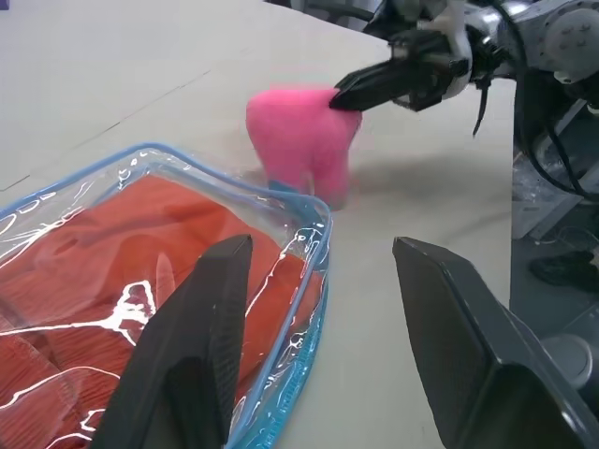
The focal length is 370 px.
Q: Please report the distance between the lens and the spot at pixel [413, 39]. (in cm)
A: 27.9 centimetres
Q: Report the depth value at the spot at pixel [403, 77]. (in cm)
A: 28.3 centimetres
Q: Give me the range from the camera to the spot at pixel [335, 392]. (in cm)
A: 19.8 centimetres
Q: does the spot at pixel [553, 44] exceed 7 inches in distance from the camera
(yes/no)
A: Yes
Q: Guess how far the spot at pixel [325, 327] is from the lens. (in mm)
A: 223 millimetres
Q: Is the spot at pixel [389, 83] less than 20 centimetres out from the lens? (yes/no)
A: No
